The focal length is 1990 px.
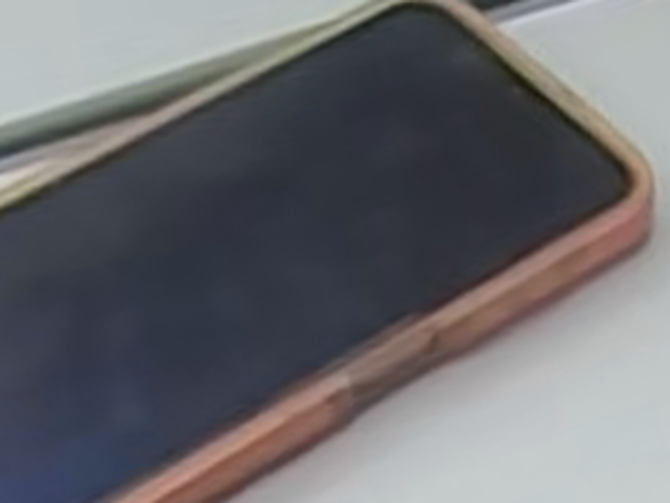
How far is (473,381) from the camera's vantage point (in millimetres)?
365

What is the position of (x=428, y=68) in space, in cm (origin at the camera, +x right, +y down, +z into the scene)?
(1.9, -3.7, 40.4)

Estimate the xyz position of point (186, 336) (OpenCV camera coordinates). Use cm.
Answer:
(-2.7, 1.5, 36.7)

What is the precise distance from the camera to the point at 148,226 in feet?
1.253

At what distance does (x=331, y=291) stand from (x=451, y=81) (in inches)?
2.26

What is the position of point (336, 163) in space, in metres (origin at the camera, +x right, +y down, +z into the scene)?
(0.000, -0.017, 0.384)

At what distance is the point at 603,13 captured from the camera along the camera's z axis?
432 mm

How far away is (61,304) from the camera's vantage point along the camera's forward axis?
37.5 centimetres

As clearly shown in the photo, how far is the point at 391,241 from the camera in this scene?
373mm

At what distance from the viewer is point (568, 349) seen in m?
0.369

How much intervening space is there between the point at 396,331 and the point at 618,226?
4.9 cm

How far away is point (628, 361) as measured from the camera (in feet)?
1.216

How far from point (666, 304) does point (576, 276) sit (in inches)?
0.76

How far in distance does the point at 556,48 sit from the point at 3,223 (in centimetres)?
12.3

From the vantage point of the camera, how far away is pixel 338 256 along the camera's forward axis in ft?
1.219

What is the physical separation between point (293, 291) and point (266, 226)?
0.016 metres

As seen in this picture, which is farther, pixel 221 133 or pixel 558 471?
pixel 221 133

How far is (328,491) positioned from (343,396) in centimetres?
1.7

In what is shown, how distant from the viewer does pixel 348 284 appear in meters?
0.368

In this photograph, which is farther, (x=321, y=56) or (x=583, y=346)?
(x=321, y=56)
